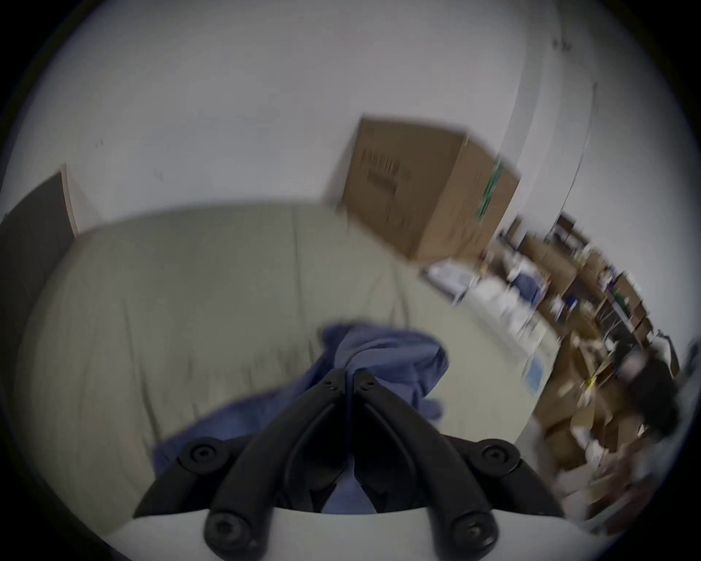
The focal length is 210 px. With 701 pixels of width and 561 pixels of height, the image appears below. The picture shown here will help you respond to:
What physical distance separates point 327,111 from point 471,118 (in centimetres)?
107.5

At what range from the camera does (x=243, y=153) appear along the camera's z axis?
27.67 inches

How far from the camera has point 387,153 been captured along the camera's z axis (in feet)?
2.286

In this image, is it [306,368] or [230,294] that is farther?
[230,294]

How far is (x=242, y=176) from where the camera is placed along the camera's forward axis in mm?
767

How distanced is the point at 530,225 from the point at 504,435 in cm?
256.4

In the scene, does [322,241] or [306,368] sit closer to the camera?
[306,368]

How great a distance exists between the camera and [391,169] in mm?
698

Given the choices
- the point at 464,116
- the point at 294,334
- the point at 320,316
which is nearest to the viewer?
the point at 294,334

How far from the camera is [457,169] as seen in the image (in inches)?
19.57

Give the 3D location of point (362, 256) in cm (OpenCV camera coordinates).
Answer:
(3.5, -7.6, 62.2)

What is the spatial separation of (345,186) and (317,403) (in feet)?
3.552

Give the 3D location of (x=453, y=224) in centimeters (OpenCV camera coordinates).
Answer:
(36.1, -20.2, 65.8)

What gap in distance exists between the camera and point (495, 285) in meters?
0.575

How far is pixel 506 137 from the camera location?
4.116 feet

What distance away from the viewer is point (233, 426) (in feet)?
0.622

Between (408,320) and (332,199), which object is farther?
(332,199)

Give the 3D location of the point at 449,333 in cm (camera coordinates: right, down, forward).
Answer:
(23.7, 12.6, 45.3)

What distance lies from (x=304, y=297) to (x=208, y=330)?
20.7 centimetres

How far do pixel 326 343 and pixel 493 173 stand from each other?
2.552 ft

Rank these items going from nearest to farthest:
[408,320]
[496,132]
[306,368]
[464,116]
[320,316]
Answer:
[306,368], [320,316], [408,320], [464,116], [496,132]

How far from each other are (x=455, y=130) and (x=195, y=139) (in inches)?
37.03

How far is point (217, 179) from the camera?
712 mm
